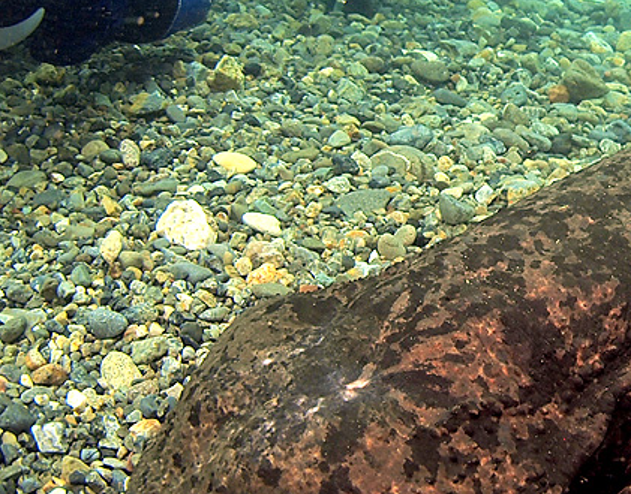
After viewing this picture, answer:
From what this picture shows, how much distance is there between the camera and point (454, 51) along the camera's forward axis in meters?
5.59

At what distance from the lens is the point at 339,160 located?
411 cm

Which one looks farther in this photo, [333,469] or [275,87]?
[275,87]

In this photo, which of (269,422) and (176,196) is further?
(176,196)

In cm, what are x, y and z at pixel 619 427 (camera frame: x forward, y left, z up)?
(238, -90, -53)

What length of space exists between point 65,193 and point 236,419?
1885 mm

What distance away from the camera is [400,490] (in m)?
2.11

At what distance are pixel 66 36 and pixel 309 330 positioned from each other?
236 cm

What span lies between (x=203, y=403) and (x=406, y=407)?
65 cm

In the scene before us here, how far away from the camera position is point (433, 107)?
4.69 m

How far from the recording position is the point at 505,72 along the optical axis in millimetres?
5354

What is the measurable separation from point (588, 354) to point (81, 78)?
322 centimetres

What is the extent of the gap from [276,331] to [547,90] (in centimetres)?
325

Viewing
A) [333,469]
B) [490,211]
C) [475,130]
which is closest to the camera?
[333,469]

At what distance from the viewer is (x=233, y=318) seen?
3251 millimetres

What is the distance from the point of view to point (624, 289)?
2.35 meters

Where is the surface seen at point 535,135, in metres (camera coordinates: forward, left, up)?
(4.42, -1.24, 0.62)

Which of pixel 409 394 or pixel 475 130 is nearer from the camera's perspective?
pixel 409 394

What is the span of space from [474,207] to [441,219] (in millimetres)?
173

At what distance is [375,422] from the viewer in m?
2.15

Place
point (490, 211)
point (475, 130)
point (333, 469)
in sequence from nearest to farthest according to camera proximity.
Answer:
point (333, 469), point (490, 211), point (475, 130)

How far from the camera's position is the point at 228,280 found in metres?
3.39

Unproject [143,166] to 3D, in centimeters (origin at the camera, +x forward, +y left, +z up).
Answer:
(405, 80, 40)
